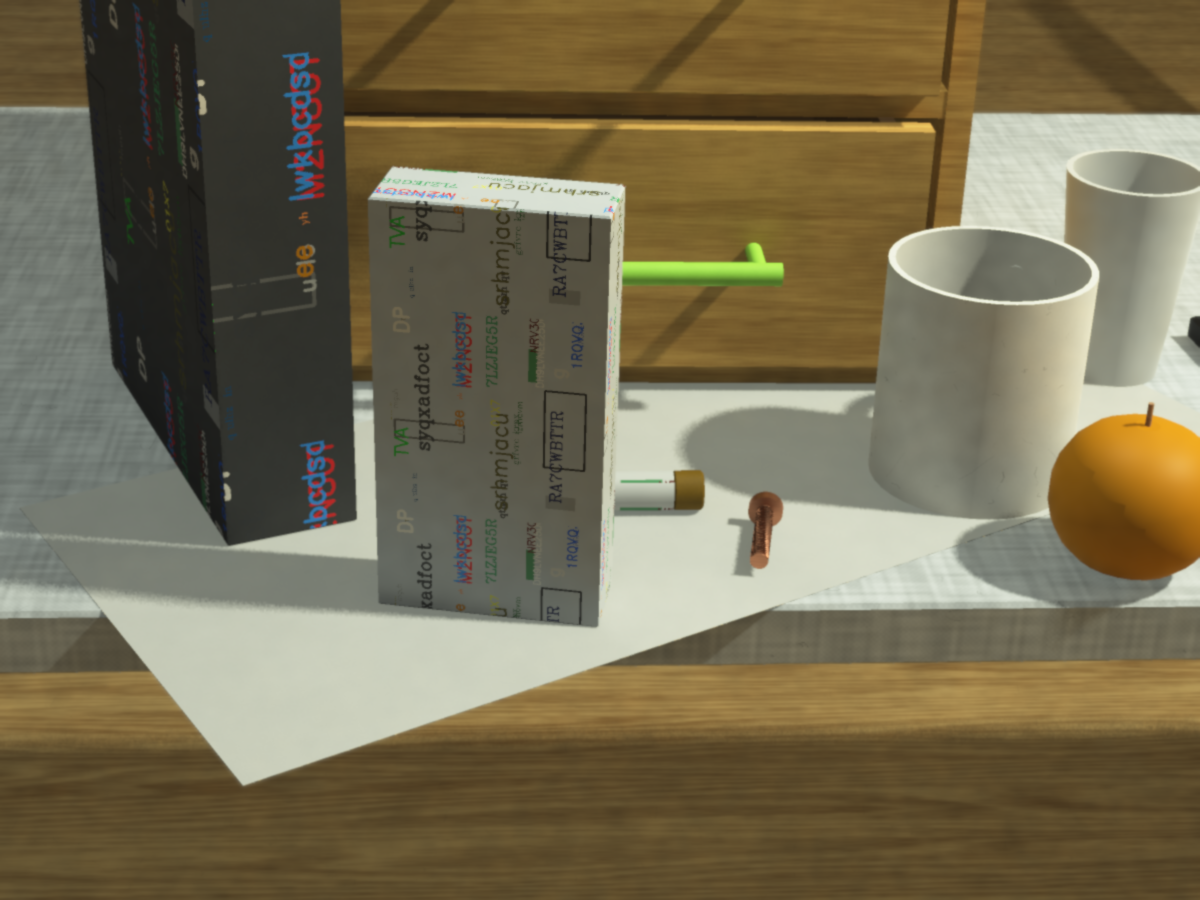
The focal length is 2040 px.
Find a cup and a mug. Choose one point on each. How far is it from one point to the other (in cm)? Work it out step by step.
Cup: pixel (1131, 252), depth ≈ 99.4 cm
Mug: pixel (979, 368), depth ≈ 87.5 cm
Difference across the image ≈ 11.4 cm
Depth difference = 99.4 - 87.5 = 11.9 cm
Distance = √(difference across the image² + depth difference²) = √(11.4² + 11.9²) = 16.5 cm
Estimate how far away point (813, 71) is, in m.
0.942
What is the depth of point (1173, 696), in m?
2.200
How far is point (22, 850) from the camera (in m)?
1.918
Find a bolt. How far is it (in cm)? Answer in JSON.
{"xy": [764, 521], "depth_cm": 87.8}
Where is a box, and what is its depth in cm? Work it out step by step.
Position in the image: (495, 391)
Opposite edges: (482, 614), (497, 175)
Size in pixels = √((497 - 482)² + (614 - 175)²) = 439 px
Real size ≈ 17.8 cm
Distance from the camera = focal length · real size / size in pixels = 2040 · 17.8 / 439 = 82.7 cm
